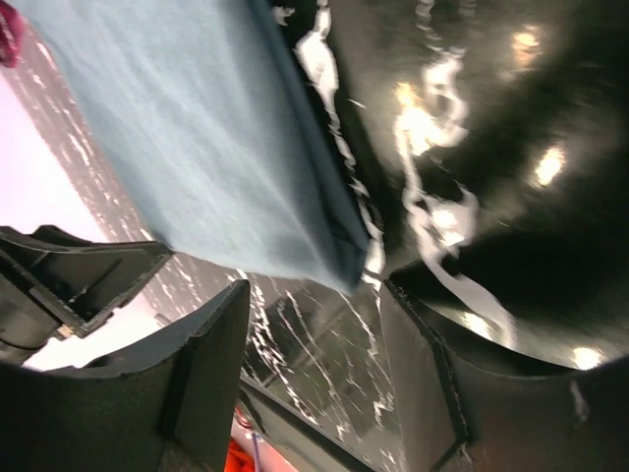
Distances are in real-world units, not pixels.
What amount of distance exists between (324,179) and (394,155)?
0.031m

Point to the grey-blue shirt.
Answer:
[207, 129]

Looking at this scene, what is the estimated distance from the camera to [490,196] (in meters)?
0.098

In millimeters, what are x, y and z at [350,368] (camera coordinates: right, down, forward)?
(18, 72, 216)

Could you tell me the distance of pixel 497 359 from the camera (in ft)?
0.246

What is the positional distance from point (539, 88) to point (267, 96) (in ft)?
0.263

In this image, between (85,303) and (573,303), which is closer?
(573,303)

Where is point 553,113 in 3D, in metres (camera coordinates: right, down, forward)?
(0.048, -0.026, 0.078)

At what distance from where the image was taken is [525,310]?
0.357 feet

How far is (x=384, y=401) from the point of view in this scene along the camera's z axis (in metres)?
0.207

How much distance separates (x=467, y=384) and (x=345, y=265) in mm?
83

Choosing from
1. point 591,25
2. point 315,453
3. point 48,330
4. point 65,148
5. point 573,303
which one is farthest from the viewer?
point 65,148

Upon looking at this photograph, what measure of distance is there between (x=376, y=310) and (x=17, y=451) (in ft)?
0.451

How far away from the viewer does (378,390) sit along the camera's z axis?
20.5 centimetres

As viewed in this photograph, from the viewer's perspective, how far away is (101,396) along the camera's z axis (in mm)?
49

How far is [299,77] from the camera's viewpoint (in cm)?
12.5

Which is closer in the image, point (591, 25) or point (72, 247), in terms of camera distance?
point (591, 25)

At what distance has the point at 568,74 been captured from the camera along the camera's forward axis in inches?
2.87
